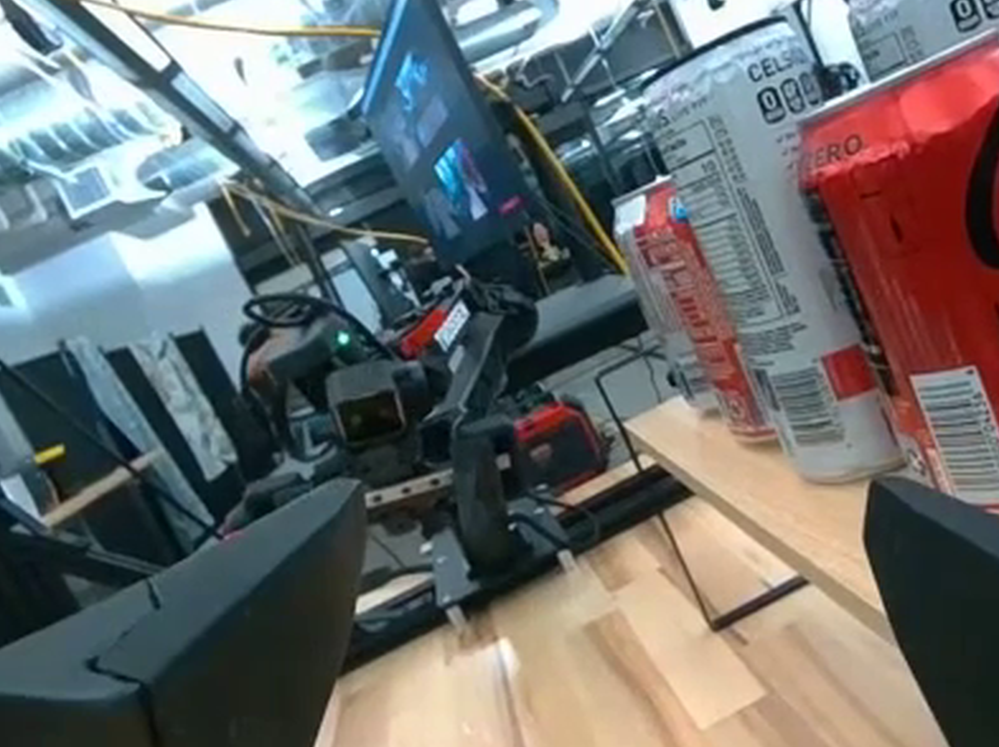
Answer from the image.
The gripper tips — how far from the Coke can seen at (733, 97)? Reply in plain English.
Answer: Distance from the claw tips to the Coke can seen at (733, 97) is estimated at 6.9 inches.
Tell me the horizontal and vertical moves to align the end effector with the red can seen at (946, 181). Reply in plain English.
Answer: In the wrist camera view, aligning the jaws with the red can seen at (946, 181) takes a move of 3.3 inches right and 1.1 inches up.
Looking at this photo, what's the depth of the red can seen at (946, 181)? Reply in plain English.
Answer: The camera sees the red can seen at (946, 181) at a depth of 7.6 inches.
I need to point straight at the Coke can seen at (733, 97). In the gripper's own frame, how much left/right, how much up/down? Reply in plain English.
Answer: To line the gripper up with the Coke can seen at (733, 97) in its own frame, it should move 1.8 inches right and 1.7 inches up.
